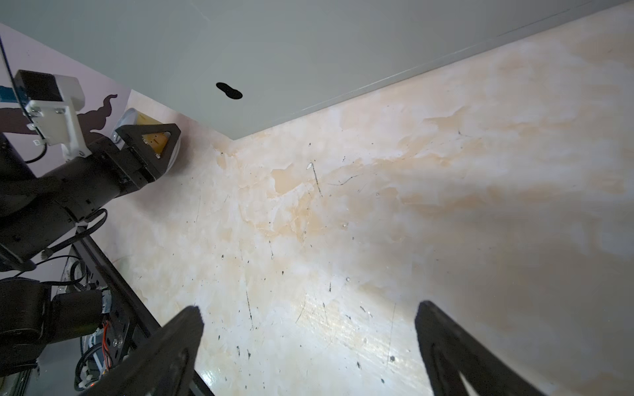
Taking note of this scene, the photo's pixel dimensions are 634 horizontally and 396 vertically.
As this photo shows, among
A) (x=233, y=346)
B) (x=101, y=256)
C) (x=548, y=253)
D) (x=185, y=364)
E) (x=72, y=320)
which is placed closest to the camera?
(x=185, y=364)

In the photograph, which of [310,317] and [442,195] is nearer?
[442,195]

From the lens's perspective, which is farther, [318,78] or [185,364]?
[318,78]

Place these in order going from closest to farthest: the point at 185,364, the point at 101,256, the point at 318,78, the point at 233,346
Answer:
1. the point at 185,364
2. the point at 318,78
3. the point at 233,346
4. the point at 101,256

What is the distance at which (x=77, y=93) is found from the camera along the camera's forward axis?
0.846 ft

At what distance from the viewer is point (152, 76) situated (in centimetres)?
18.6

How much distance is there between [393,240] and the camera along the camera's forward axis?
0.164 metres

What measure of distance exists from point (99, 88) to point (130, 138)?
1.466 ft

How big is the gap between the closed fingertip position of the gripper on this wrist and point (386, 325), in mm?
93

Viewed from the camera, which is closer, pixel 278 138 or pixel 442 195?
pixel 442 195

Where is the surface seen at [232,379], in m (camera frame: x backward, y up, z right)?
(-0.217, -0.176, -0.073)

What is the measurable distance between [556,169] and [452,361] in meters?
0.124

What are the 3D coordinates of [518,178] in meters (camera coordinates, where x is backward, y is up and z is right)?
(-0.134, 0.005, 0.127)

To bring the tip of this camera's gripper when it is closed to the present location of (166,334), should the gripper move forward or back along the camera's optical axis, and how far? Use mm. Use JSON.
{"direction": "back", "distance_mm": 19}

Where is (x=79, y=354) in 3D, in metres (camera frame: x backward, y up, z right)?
(-0.414, -0.291, -0.425)

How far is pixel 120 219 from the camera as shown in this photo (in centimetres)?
43.2

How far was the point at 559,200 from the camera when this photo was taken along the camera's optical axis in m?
0.123

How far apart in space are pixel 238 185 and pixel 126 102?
22.05 inches

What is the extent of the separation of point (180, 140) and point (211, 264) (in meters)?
0.193

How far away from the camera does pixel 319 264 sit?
0.192 metres

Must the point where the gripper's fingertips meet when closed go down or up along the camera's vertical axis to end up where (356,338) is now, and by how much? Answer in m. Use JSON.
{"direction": "down", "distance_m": 0.054}

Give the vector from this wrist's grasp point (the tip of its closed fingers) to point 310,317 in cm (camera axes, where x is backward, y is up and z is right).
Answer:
(-9.2, -5.2, 0.4)

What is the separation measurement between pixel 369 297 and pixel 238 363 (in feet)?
0.497

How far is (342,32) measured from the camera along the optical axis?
15.1 cm

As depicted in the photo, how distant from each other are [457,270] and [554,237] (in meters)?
0.050

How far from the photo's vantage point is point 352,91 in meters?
0.199

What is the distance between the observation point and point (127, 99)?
1.960 feet
